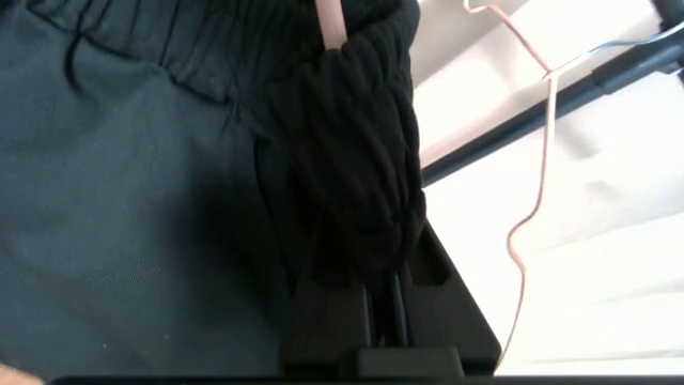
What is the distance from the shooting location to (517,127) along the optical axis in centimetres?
33.5
